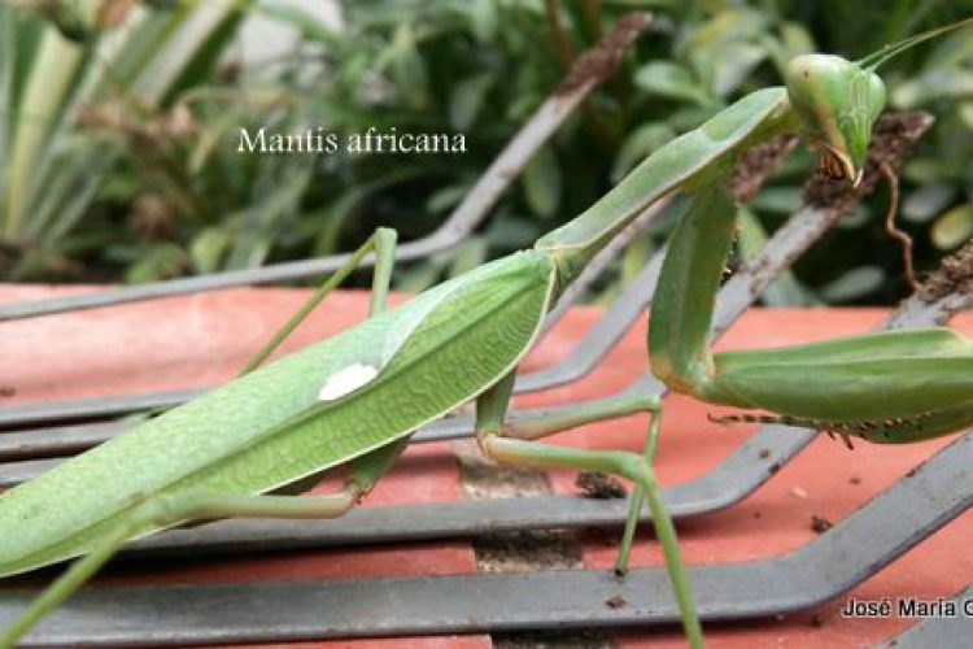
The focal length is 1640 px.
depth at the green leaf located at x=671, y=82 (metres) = 0.452
